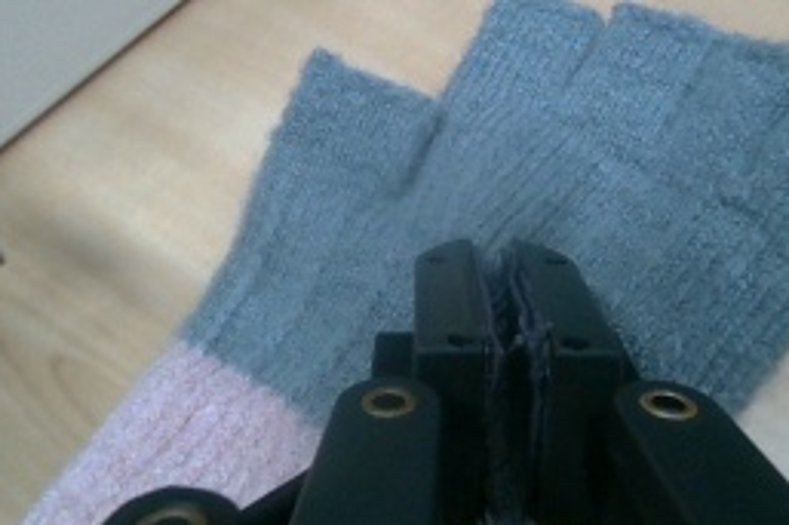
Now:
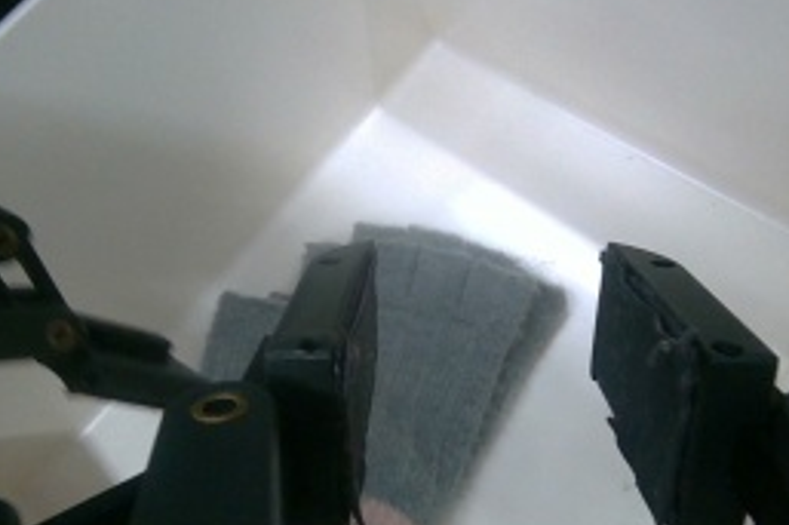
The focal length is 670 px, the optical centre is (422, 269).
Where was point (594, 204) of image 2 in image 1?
out of view
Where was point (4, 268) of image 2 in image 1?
moved
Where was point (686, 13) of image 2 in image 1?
out of view
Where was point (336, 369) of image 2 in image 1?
on the gripper
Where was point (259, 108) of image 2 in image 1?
out of view
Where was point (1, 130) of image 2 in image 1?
out of view
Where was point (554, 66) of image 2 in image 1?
out of view
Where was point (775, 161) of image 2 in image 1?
out of view
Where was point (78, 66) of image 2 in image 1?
out of view
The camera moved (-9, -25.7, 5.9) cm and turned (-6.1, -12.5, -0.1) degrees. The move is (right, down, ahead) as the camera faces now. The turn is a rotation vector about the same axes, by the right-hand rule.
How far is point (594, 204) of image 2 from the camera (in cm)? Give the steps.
Same point in image 1: out of view, so can't triangulate
Estimated depth ≈ 26.5 cm
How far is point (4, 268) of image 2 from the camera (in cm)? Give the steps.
Same point in image 1: it moved, so can't triangulate
Estimated depth ≈ 12.6 cm
